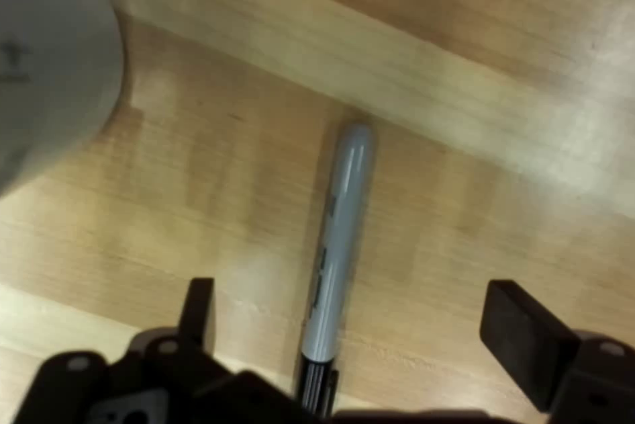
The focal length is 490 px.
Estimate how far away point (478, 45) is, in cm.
15.7
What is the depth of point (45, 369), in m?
0.103
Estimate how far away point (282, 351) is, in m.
0.194
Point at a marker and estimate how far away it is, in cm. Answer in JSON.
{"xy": [356, 146], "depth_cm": 15.9}
